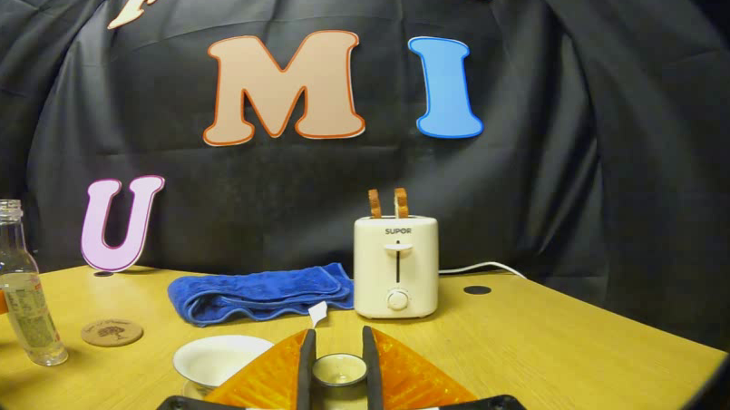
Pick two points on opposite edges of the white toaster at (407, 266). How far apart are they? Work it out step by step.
True span ≈ 12.6 cm
Edges: (354, 266), (437, 266)
Span in pixels = 437 - 354 = 83 px
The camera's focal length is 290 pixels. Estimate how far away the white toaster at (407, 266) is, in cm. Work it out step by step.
Distance = focal length × true span / span in pixels = 290 × 12.6 / 83 = 44.0 cm
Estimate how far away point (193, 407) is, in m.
0.061
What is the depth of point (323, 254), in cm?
70.4
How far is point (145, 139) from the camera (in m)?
0.694
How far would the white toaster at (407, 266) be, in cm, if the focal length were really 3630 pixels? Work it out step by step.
Distance = focal length × true span / span in pixels = 3630 × 12.6 / 83 = 551.1 cm
